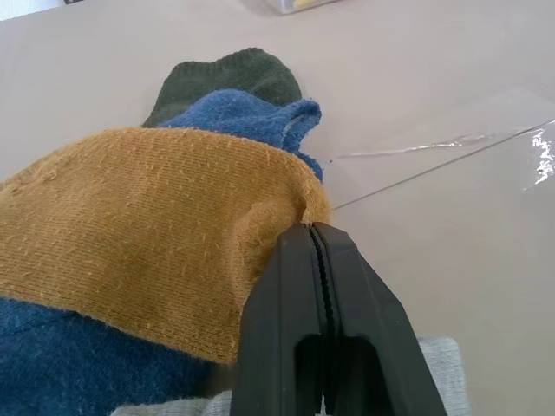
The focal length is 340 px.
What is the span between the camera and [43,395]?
9.7 cm

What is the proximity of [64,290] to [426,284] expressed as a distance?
123 mm

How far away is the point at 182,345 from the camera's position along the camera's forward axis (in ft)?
0.30

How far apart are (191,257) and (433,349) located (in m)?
0.07

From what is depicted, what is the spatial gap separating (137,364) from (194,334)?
28 millimetres

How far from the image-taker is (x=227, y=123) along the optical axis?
146mm

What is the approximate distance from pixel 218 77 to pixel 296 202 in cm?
15.6

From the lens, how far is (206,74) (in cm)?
23.2

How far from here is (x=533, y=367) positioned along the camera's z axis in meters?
0.11

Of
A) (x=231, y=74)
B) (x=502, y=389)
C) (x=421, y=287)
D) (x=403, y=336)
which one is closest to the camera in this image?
(x=403, y=336)

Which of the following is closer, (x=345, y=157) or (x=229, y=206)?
(x=229, y=206)

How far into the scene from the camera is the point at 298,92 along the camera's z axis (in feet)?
0.71

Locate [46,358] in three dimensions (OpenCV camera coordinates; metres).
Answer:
(-0.067, 0.043, 0.099)

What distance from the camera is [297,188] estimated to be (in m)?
0.11

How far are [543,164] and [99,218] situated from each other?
19.8 cm

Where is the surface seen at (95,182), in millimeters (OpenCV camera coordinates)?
(-60, -9, 113)

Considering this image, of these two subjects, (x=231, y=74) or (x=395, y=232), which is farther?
(x=231, y=74)

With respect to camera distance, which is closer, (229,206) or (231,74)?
(229,206)

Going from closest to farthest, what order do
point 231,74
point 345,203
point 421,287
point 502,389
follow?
point 502,389 → point 421,287 → point 345,203 → point 231,74

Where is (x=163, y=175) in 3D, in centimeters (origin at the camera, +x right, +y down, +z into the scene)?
(-3.7, -1.1, 11.2)

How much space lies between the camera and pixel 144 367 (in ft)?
0.34

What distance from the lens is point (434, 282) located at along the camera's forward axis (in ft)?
0.43

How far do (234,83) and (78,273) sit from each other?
16.5 centimetres
